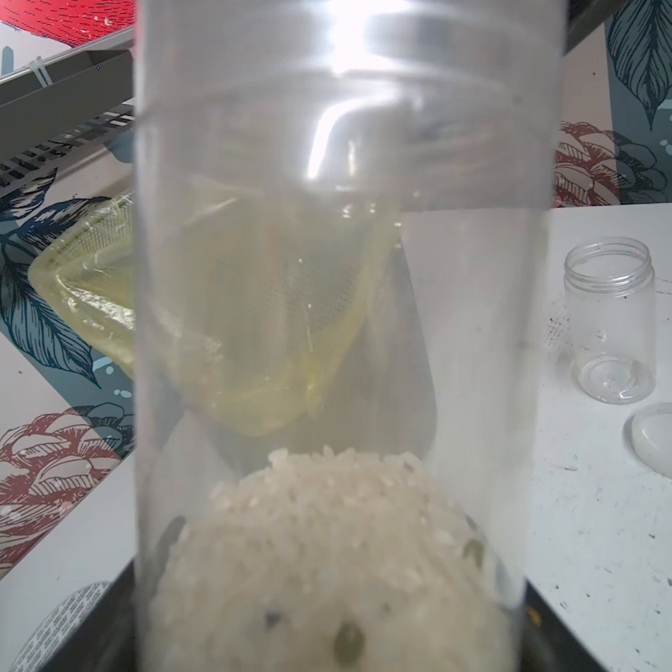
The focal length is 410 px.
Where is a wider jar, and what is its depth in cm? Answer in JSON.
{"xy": [608, 265], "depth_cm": 30.9}
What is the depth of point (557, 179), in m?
0.628
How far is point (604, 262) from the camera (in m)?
0.311
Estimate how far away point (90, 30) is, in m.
0.529
